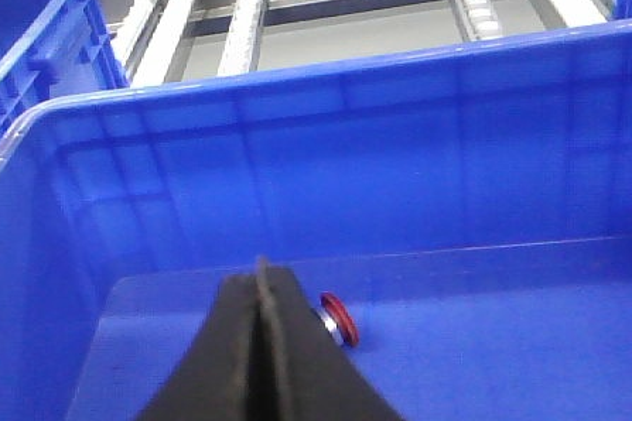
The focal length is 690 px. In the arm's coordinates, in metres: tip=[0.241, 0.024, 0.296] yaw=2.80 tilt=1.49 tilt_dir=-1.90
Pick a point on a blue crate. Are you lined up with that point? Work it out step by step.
Blue crate: pixel (492, 198)
Going straight down, the gripper lands: below the picture
Gap right in the picture ≈ 0.125 m
Gap up in the picture ≈ 0.319 m
Picture right, in the arm's axes = (cos(yaw), sin(yaw)) = (cos(2.80), sin(2.80)) = (-0.942, 0.335)
Picture up, in the arm's axes = (-sin(yaw), cos(yaw)) = (-0.335, -0.942)
Move = gap right × picture right + gap up × picture up = 0.125 × (-0.942, 0.335) + 0.319 × (-0.335, -0.942) = (-0.225, -0.259) m
Goal = tip + move = (0.241, 0.024) + (-0.225, -0.259) = (0.016, -0.235) m
Distance to move = √((-0.225)² + (-0.259)²) = 0.343 m
Lined up (within 0.02 m)? 0.343 ≥ 0.02, so no
